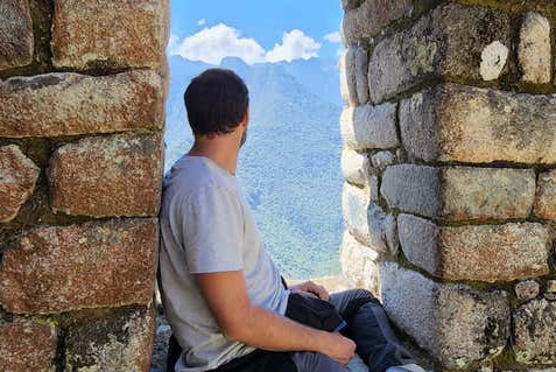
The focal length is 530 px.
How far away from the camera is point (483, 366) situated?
6.20 ft

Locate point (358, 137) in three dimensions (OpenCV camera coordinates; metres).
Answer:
(0.38, -0.23, 2.47)

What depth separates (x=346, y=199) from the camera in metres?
2.87

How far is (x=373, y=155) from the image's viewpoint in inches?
93.1

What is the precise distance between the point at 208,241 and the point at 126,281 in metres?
0.28

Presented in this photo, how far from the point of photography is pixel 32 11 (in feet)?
4.76

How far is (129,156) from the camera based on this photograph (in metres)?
1.51

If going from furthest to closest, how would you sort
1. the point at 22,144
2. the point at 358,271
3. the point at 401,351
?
the point at 358,271, the point at 401,351, the point at 22,144

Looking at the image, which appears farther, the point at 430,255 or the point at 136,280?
the point at 430,255

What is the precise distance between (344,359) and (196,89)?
97 centimetres

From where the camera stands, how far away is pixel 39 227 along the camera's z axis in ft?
4.91

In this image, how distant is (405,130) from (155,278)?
3.42 ft

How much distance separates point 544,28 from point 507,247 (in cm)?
76

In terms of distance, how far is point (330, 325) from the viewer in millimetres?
1868

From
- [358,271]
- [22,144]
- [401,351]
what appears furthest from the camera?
[358,271]

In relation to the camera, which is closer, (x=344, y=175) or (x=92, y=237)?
(x=92, y=237)

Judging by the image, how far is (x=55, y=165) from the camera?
1.48 metres

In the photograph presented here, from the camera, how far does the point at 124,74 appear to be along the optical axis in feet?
4.90

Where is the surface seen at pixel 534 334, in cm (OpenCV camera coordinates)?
(91, 52, 191)

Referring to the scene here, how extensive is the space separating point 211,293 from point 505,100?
3.76ft

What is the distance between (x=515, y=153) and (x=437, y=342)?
698 mm

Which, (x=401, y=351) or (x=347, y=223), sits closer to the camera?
(x=401, y=351)

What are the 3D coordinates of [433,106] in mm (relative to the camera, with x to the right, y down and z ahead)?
(516, -265, 1754)
